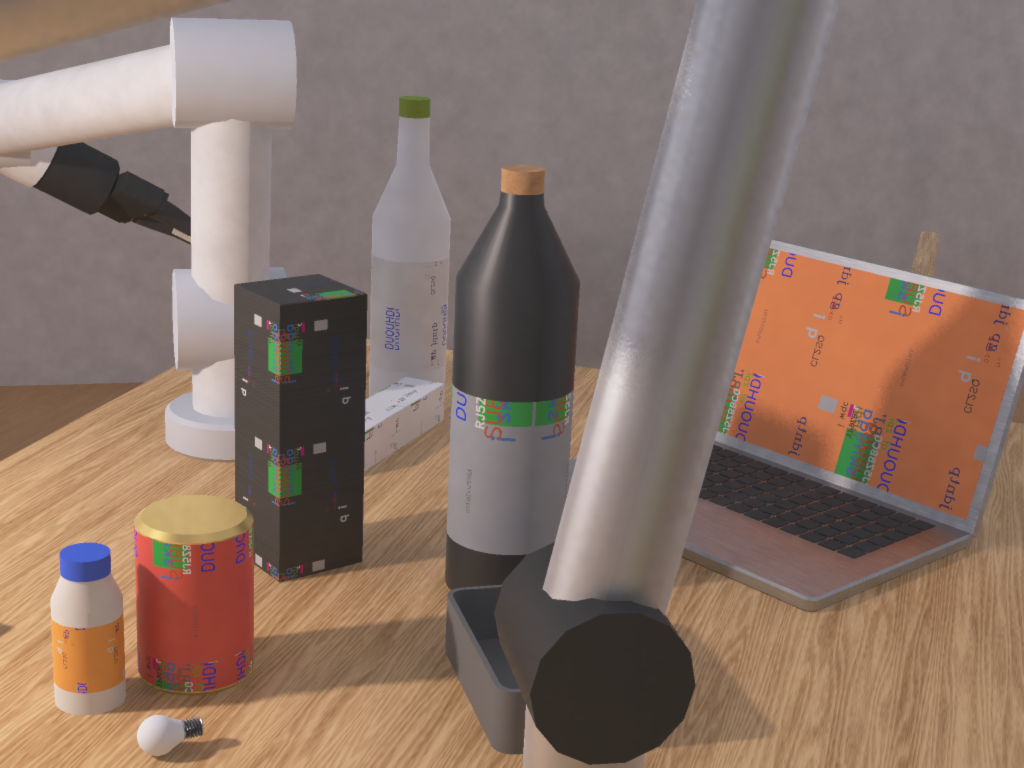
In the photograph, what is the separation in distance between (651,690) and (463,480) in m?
0.414

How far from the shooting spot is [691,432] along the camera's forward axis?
720mm

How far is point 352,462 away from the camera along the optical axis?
1.179m

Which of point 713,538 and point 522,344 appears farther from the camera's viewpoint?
point 713,538

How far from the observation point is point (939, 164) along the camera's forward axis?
436.1 cm

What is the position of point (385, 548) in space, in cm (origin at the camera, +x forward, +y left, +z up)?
(123.8, 9.9, -12.8)

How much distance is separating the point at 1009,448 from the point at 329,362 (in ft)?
2.405

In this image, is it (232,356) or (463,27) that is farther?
(463,27)

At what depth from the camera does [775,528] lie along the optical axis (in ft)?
4.206

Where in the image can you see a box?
(301, 421)

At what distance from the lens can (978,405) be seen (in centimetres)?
129.9

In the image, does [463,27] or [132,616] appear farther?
[463,27]

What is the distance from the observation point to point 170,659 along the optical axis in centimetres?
99.1

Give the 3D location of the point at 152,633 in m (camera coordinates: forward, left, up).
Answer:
(0.992, 0.225, -0.156)

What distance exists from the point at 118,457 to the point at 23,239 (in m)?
2.614

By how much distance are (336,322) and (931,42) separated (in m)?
3.462

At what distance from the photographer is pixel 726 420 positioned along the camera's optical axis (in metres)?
1.475

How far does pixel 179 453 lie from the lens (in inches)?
55.75
